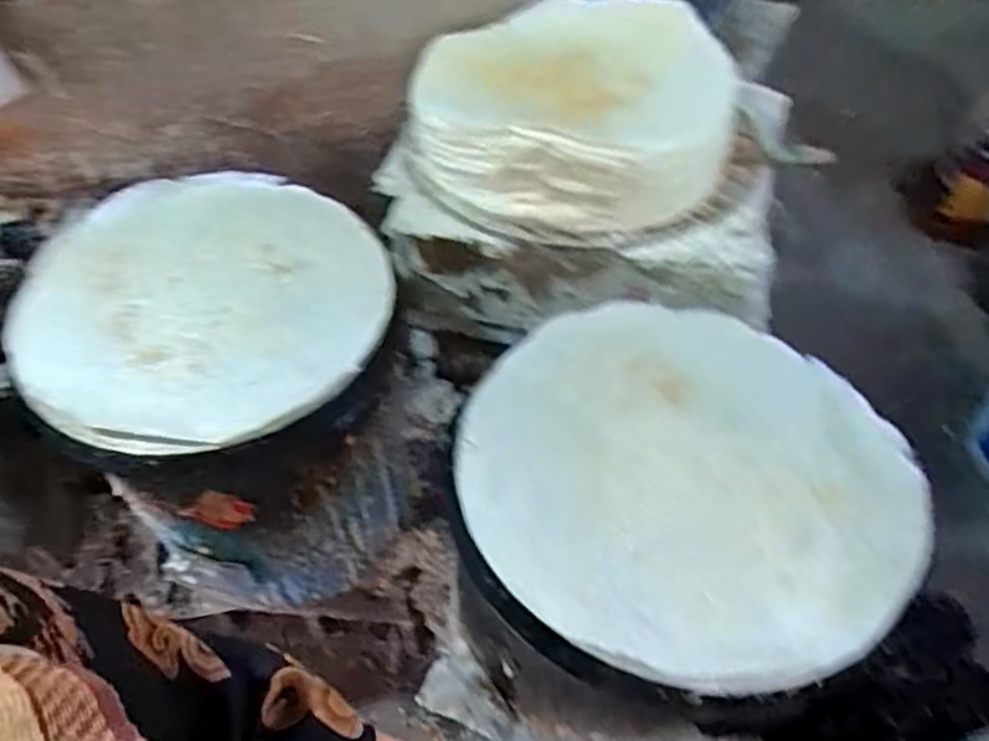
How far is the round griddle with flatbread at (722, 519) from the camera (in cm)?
63.3
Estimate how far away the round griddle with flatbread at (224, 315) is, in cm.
78.5
